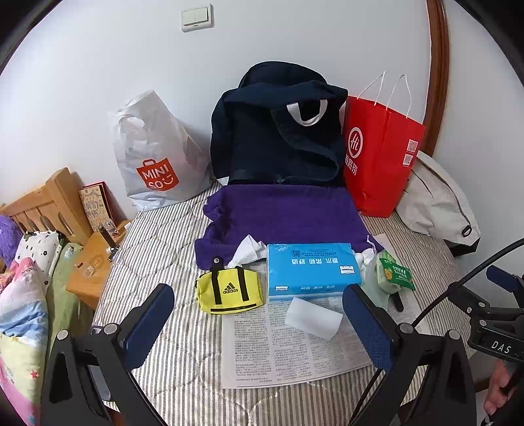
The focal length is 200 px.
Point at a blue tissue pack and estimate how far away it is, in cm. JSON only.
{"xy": [313, 269], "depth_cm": 30.7}
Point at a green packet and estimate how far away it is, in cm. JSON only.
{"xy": [393, 272], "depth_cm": 30.1}
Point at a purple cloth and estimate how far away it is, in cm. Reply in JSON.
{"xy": [285, 216], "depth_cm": 47.6}
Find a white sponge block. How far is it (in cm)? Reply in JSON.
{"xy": [313, 316], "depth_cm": 25.8}
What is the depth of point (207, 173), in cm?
55.6
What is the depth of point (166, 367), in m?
0.239
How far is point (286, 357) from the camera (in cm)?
25.7
